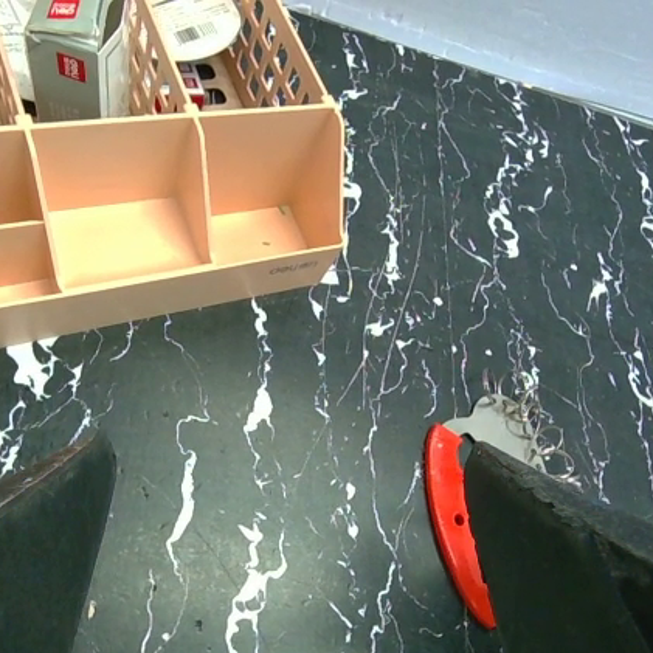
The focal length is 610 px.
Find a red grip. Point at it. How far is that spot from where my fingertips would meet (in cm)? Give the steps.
Where the fingertips would meet: at (285, 454), depth ≈ 14.9 cm
Red grip: at (444, 469), depth ≈ 35.8 cm
Forward = object depth − fingertip depth = 35.8 − 14.9 = 20.9 cm
Right of the fingertips ≈ 9.1 cm
Down from the fingertips ≈ 3.6 cm
Straight-line distance = √(forward² + right² + down²) = √(20.9² + 9.1² + 3.6²) = 23.1 cm
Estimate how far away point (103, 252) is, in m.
0.326
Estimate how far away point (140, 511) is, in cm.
30.5
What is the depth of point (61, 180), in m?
0.305
